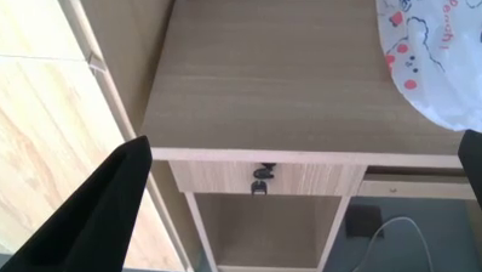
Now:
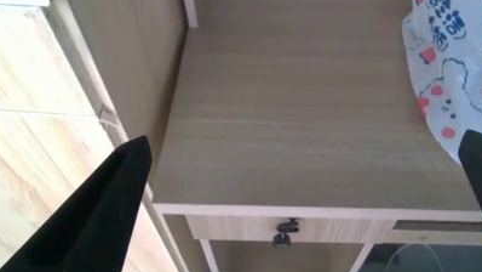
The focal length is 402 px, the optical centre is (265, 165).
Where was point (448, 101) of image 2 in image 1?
[412, 57]
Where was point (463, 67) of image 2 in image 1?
[424, 24]
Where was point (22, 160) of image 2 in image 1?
[19, 110]
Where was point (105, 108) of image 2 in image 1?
[94, 55]
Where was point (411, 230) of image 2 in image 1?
[381, 181]
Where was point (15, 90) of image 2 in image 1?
[12, 34]
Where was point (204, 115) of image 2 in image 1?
[187, 73]
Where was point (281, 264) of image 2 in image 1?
[269, 234]
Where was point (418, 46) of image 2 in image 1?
[388, 12]
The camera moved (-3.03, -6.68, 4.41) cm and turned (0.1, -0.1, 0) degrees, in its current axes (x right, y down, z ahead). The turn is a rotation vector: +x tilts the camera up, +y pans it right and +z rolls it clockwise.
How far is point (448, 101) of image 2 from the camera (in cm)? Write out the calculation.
Match in image 1: (412, 57)
Lens distortion: small
Without the rotation = (412, 57) rotated by (-0.1, 0.1, 0) degrees = (413, 58)
Parallax in y = 58 - 101 = -43 px
Pixels from centre = 58 - 165 = -107 px
Depth = (focal length * move down - pixels from centre * move ahead) / parallax = (402 * (-6.68) - (-107) * 4.41) / (-43) = (-2685.36 - (-471.87)) / (-43) = -2213.49 / (-43) = 51.5 cm
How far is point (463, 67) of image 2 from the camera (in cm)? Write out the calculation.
Match in image 1: (424, 24)
Lens distortion: small
Without the rotation = (424, 24) rotated by (-0.1, 0.1, 0) degrees = (425, 25)
Parallax in y = 25 - 67 = -42 px
Pixels from centre = 25 - 165 = -140 px
Depth = (focal length * move down - pixels from centre * move ahead) / parallax = (402 * (-6.68) - (-140) * 4.41) / (-42) = (-2685.36 - (-617.4)) / (-42) = -2067.96 / (-42) = 49.2 cm
